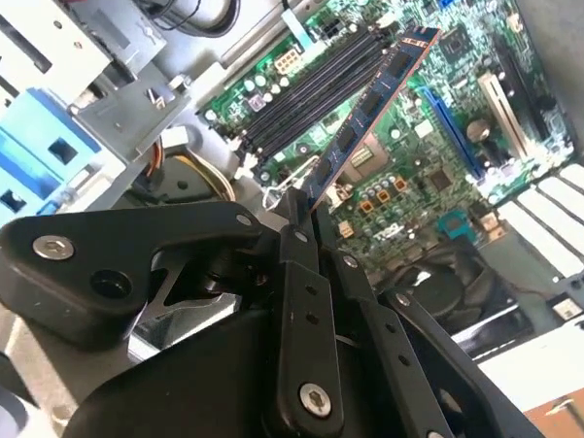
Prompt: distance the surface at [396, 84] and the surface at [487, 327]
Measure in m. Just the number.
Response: 0.206

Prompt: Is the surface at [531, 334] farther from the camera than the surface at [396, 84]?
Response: yep

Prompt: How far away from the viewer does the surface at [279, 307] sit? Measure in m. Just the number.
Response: 0.083

